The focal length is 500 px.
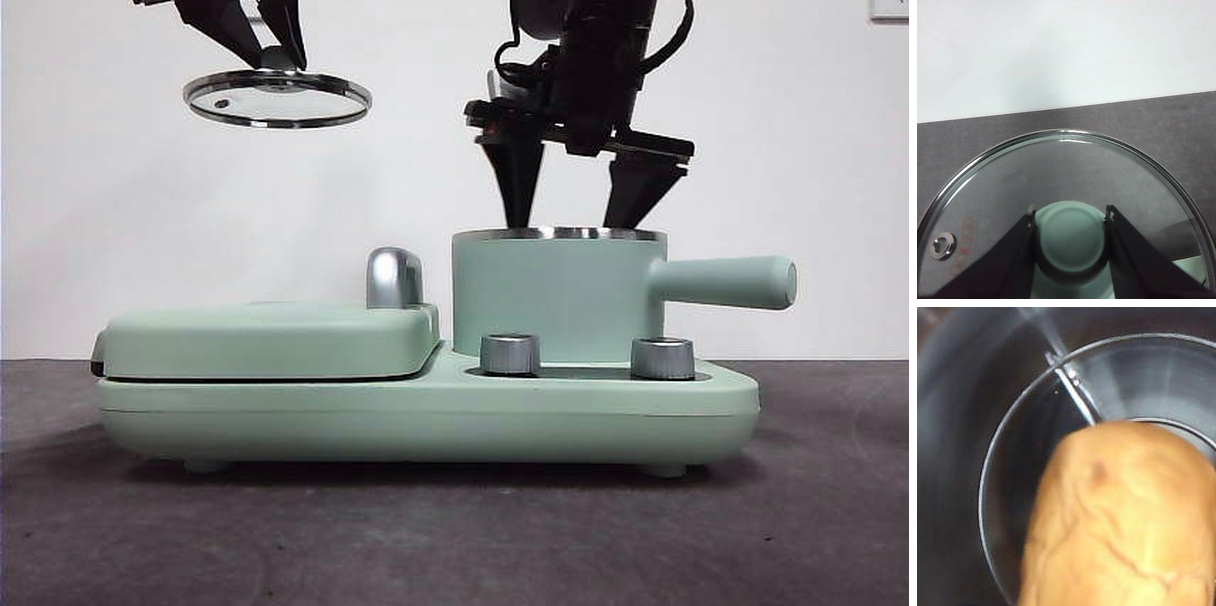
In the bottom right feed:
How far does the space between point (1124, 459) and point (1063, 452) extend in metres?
0.01

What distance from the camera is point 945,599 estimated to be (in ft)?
0.45

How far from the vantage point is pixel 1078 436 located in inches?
4.44

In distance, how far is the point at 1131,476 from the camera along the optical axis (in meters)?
0.11

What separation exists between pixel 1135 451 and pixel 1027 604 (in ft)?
0.14

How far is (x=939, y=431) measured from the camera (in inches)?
4.91

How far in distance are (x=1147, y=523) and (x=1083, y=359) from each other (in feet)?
0.17

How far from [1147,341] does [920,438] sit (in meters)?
0.06

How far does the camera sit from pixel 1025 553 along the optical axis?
119 millimetres

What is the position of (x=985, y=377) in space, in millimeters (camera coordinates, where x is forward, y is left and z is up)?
(124, 19, 19)

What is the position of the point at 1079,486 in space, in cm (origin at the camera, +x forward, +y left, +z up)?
(10.8, -0.3, -0.7)

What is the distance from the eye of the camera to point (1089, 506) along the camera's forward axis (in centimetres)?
10.7

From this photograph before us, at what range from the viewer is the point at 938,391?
0.12 m

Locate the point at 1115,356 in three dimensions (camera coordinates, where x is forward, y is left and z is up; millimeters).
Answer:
(133, -13, 26)

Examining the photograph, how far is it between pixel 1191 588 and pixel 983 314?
7.4 cm

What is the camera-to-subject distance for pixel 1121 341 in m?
0.13

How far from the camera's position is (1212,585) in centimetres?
11.1
